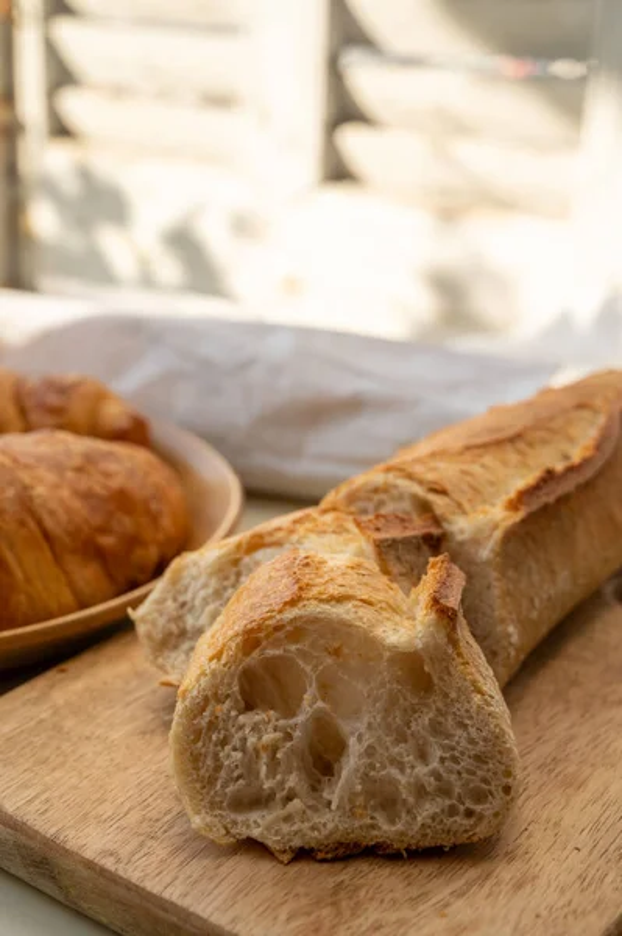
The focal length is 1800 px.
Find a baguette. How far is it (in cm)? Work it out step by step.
Location: (343, 715)
Edge pixels: (178, 696), (512, 737)
Span in pixels = √((512 − 178)² + (737 − 696)²) = 337 px
Physical span ≈ 7.0 cm
Distance = focal length × physical span / span in pixels = 1800 × 7.0 / 337 = 37.4 cm
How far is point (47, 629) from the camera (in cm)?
43.7
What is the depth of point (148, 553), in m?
0.482
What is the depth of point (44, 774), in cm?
40.0
